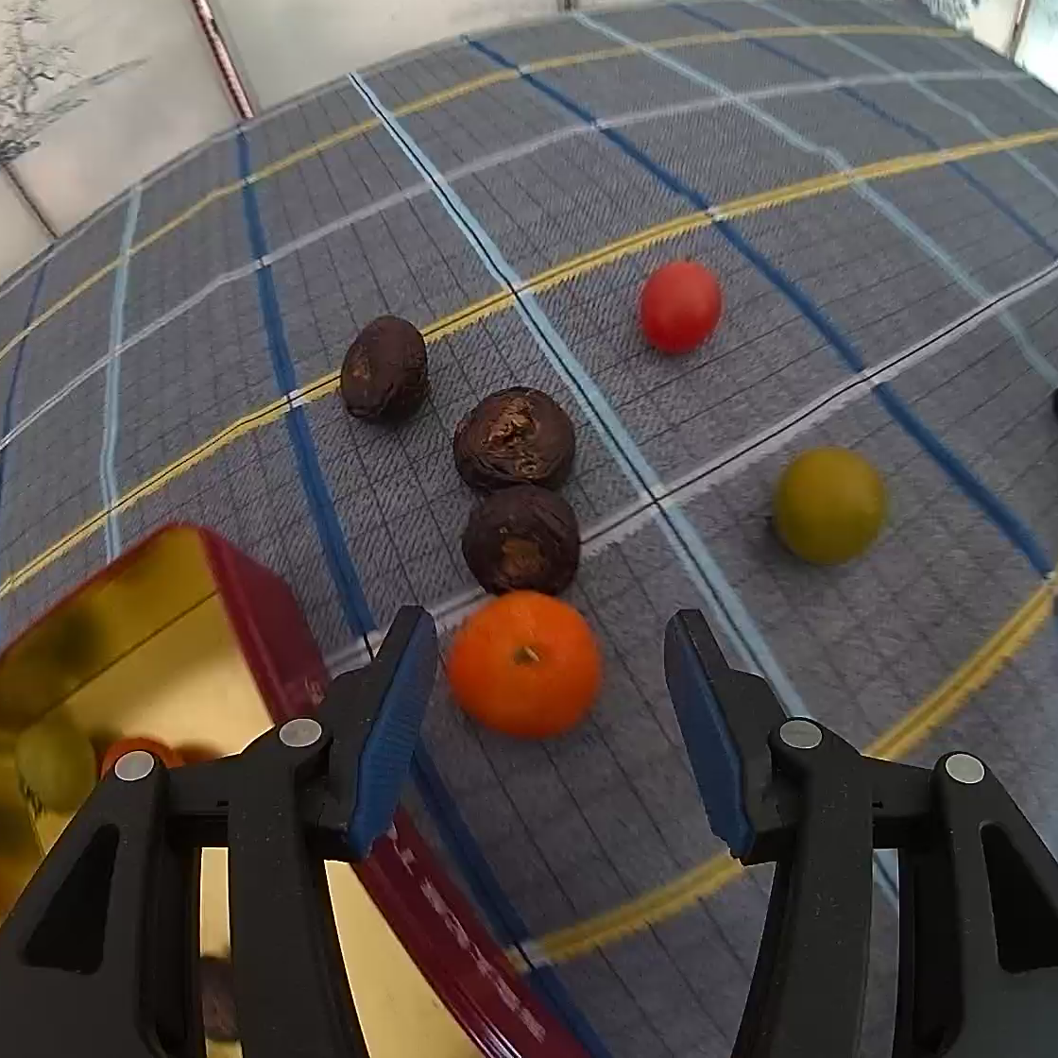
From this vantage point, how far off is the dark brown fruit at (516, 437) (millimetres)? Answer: 176 millimetres
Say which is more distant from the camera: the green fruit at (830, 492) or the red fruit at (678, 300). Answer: the red fruit
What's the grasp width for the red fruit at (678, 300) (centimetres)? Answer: 3.0 centimetres
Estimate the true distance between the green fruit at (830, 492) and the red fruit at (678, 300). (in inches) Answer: 3.4 inches
